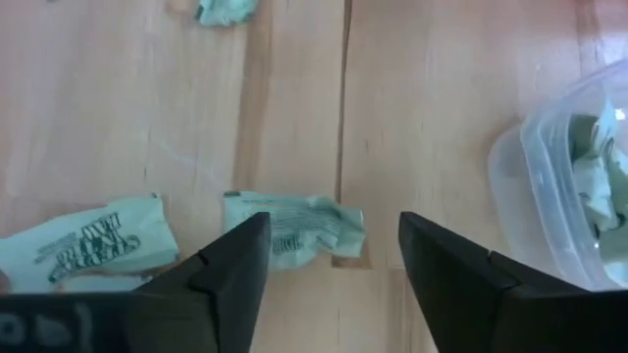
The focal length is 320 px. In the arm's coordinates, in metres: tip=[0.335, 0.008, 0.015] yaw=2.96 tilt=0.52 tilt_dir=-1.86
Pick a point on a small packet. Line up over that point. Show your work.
Small packet: at (315, 225)
Going straight down, the gripper lands at: (333, 228)
Error right in the image ≈ -0.007 m
Error up in the image ≈ 0.002 m
Image right, in the arm's axes = (cos(yaw), sin(yaw)) = (cos(2.96), sin(2.96)) = (-0.984, 0.181)
Image up, in the arm's axes = (-sin(yaw), cos(yaw)) = (-0.181, -0.984)
Move = error right × image right + error up × image up = -0.007 × (-0.984, 0.181) + 0.002 × (-0.181, -0.984) = (0.007, -0.003) m
Target = tip + move = (0.335, 0.008) + (0.007, -0.003) = (0.342, 0.005) m
Length of the move = √(0.007² + (-0.003)²) = 0.008 m
Lined up before moving (within 0.02 m)? 0.008 < 0.02, so yes
